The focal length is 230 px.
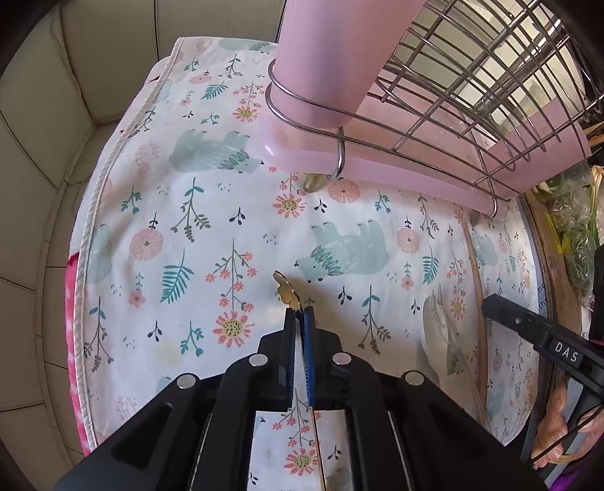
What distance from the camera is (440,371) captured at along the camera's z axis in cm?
13.3

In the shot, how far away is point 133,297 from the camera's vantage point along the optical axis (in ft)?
0.36

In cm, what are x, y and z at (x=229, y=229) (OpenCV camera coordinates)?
(-4.2, -1.6, 13.5)

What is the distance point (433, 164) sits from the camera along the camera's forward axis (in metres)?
0.15

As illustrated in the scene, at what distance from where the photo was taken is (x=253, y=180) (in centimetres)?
14.9

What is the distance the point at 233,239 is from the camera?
0.13 meters

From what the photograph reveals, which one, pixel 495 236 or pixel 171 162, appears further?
pixel 495 236

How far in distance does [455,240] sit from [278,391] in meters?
0.20

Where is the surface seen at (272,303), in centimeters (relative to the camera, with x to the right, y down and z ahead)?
(-1.6, 2.7, 13.0)

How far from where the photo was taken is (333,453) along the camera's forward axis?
0.11 m

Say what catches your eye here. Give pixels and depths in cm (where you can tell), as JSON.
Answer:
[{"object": "pink utensil cup", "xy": [320, 57], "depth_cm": 7.8}, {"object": "wire dish rack", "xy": [471, 76]}, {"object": "pink drip tray", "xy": [377, 166], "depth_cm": 13.6}, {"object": "thin gold utensil", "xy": [285, 289], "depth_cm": 13.2}, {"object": "chopstick", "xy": [478, 287], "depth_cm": 17.4}, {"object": "clear plastic utensil", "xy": [435, 325]}]

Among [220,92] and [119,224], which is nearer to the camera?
[119,224]

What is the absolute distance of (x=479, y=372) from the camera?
149 mm

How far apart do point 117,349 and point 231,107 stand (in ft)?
0.64

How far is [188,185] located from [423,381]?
164 mm

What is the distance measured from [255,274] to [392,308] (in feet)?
0.31

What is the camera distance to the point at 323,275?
0.14 meters
